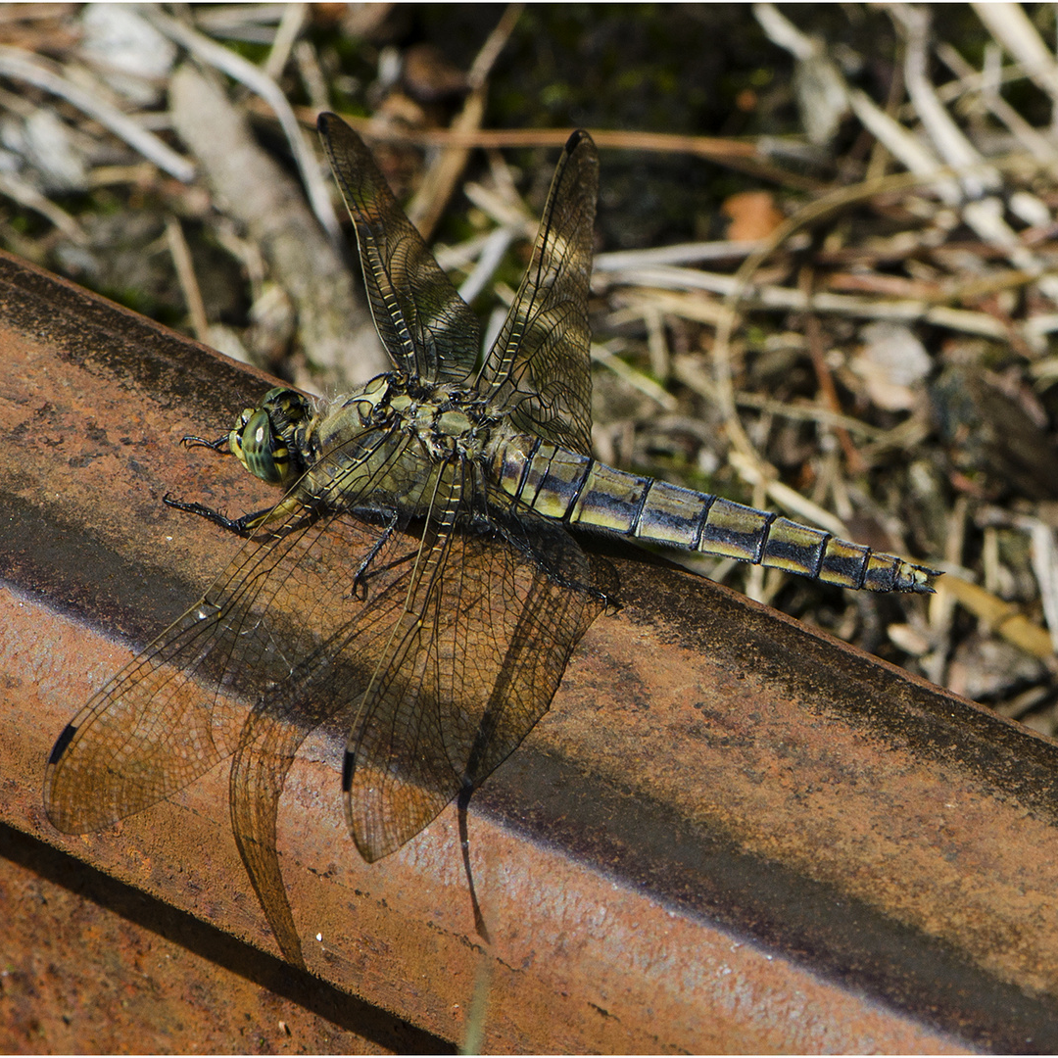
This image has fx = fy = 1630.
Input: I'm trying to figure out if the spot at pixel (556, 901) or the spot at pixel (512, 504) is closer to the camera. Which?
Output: spot at pixel (556, 901)
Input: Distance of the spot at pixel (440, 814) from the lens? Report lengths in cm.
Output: 9.0
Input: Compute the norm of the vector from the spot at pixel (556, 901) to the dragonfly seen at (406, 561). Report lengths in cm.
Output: 2.8
